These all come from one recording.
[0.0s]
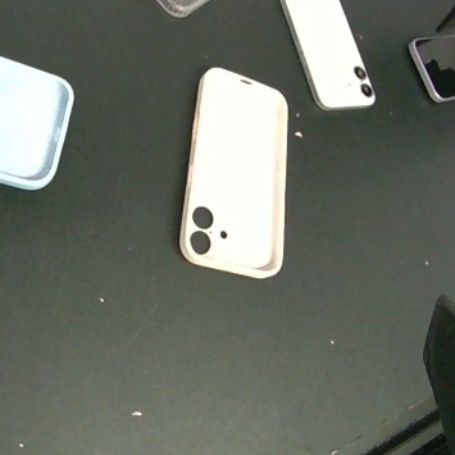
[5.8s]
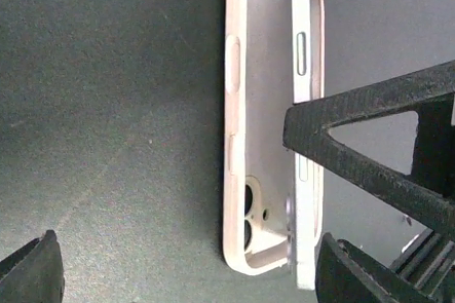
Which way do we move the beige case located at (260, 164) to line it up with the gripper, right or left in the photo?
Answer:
left
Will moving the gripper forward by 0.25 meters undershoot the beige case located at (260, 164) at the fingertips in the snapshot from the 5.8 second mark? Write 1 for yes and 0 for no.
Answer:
0
